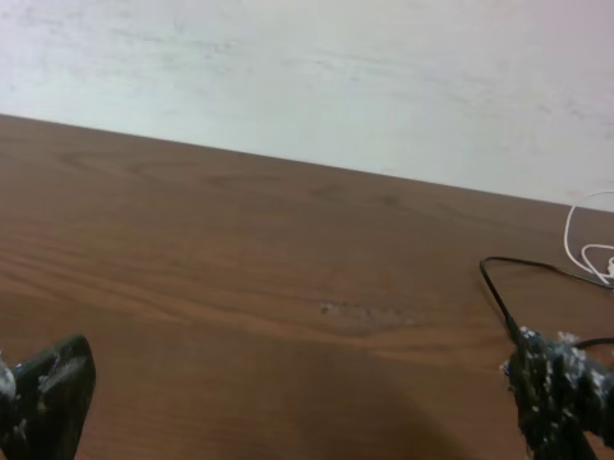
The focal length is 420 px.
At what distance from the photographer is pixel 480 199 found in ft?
1.90

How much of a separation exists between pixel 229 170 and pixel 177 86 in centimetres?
14.7

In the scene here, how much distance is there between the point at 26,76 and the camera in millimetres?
576

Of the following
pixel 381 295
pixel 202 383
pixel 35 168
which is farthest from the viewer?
pixel 35 168

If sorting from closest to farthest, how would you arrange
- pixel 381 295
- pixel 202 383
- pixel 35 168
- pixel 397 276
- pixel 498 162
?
pixel 202 383 → pixel 381 295 → pixel 397 276 → pixel 35 168 → pixel 498 162

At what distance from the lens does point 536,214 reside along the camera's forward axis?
56.9 centimetres

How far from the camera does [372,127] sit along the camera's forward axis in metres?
0.59

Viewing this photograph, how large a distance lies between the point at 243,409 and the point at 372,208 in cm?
31.1

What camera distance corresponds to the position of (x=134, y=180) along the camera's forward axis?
489 millimetres

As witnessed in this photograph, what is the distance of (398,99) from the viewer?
563 mm

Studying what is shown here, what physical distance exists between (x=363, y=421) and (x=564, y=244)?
1.229 feet

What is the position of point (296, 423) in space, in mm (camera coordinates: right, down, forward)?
(-7, 122, 261)

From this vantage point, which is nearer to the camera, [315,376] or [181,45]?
[315,376]

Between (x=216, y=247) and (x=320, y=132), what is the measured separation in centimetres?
26.9

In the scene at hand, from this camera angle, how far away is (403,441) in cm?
26.2

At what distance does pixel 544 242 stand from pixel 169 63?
1.748 feet

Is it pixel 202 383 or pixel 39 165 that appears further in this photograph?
pixel 39 165

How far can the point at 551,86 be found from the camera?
21.37 inches

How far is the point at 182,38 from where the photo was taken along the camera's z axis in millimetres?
539

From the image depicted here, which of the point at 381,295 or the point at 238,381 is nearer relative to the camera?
the point at 238,381

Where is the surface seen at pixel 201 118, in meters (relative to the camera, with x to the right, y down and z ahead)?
(-0.153, -0.162, 0.593)

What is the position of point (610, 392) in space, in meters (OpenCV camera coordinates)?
(0.050, 0.027, 0.069)

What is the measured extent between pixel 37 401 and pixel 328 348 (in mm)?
259
